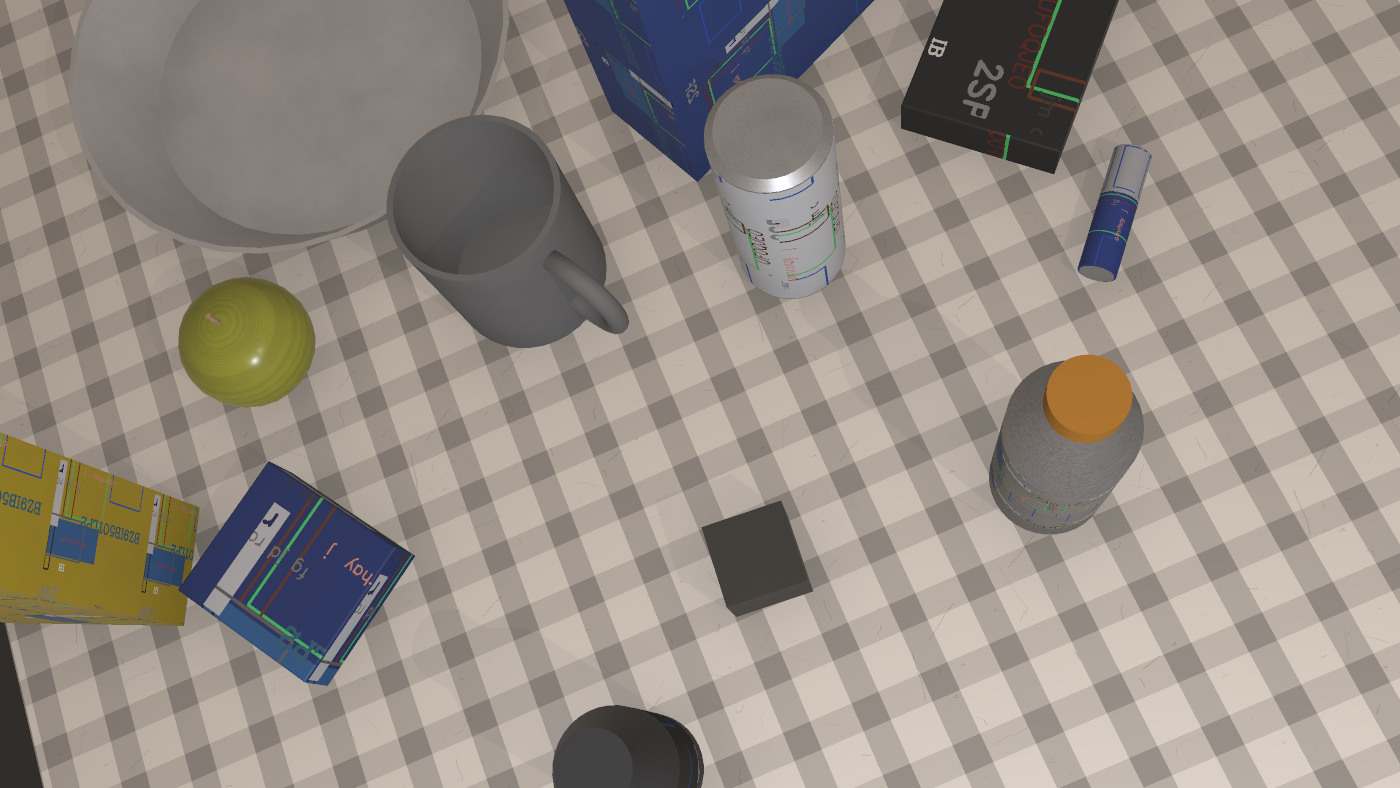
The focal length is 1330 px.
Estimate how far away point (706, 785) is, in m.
0.60
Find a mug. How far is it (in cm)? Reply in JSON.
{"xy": [491, 218], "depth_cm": 68.8}
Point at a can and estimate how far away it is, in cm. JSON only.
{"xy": [778, 183], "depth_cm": 53.0}
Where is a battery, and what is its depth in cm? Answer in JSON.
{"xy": [1114, 213], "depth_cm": 62.6}
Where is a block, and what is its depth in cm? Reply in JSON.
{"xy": [757, 559], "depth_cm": 58.6}
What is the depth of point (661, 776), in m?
0.52
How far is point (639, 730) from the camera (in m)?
0.52
